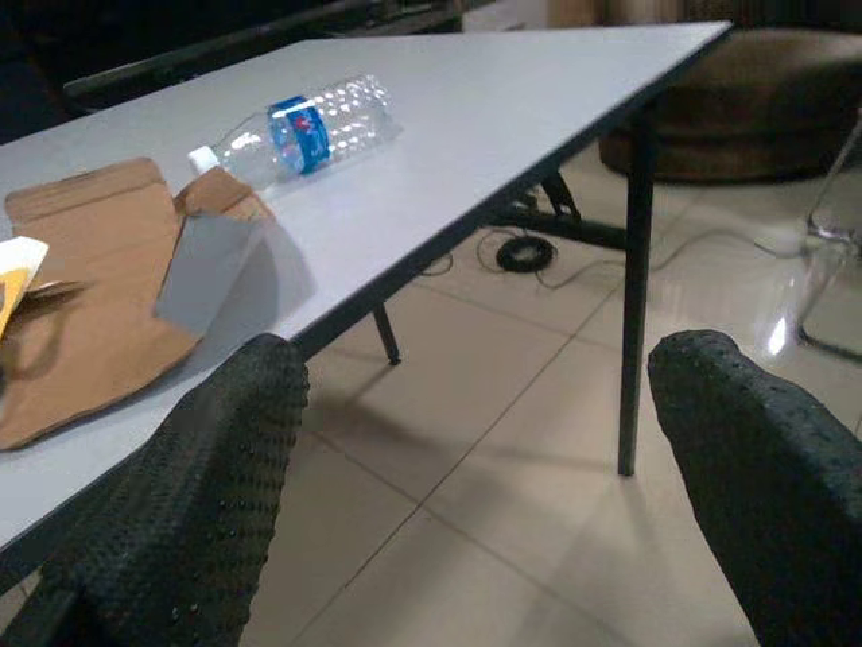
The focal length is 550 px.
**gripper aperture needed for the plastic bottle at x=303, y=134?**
51 millimeters

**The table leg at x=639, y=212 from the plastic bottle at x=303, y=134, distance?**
430 millimeters

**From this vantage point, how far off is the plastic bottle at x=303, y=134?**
390 millimeters

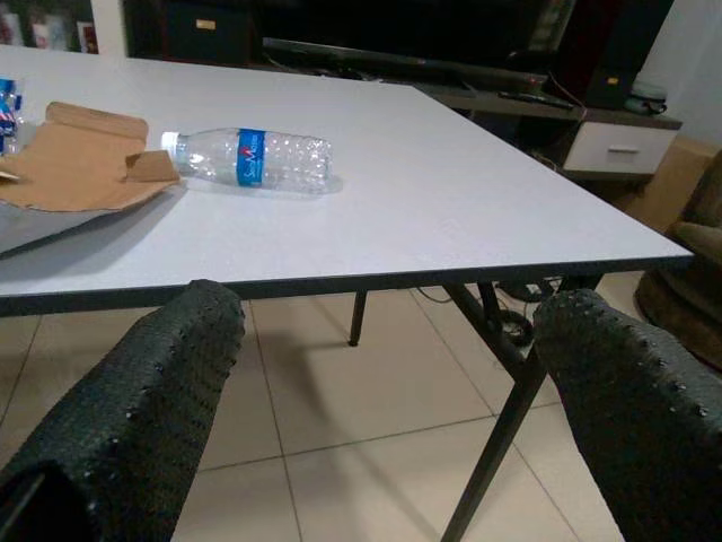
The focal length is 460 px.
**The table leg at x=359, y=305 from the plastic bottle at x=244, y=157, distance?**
841 millimeters

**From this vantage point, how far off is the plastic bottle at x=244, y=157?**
413 millimeters

